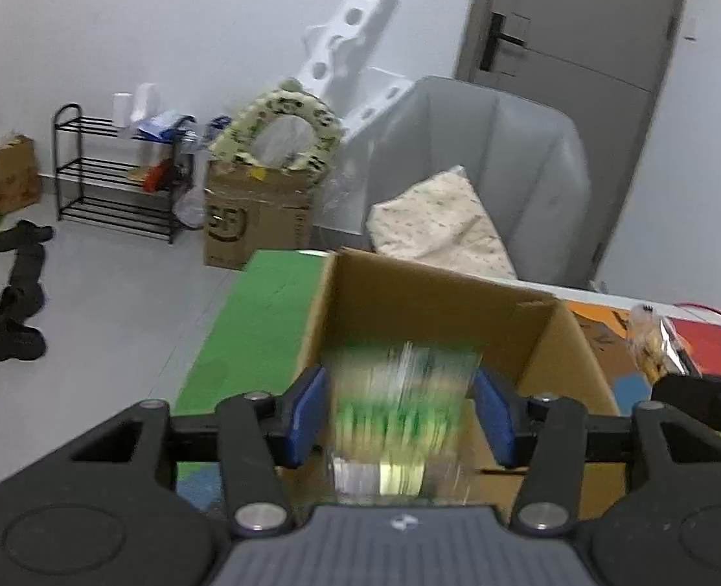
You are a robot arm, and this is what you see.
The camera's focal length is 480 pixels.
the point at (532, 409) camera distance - 10.6cm
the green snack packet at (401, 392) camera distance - 14.4cm
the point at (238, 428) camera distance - 9.2cm
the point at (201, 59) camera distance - 171.2cm
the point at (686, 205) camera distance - 143.8cm
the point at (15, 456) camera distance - 93.9cm
